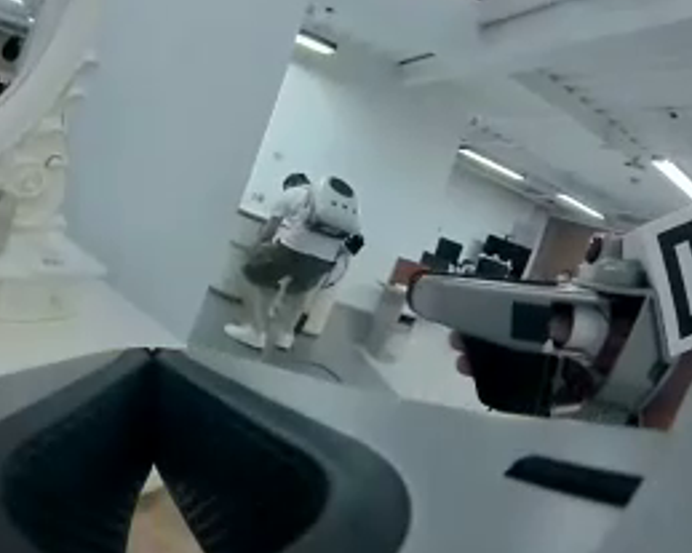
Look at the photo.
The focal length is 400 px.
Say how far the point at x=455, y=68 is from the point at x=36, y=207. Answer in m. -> about 3.56m
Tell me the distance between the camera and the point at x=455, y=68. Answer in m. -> about 3.32m
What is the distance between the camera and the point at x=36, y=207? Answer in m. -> about 0.50m
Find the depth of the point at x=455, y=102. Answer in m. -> about 4.42m
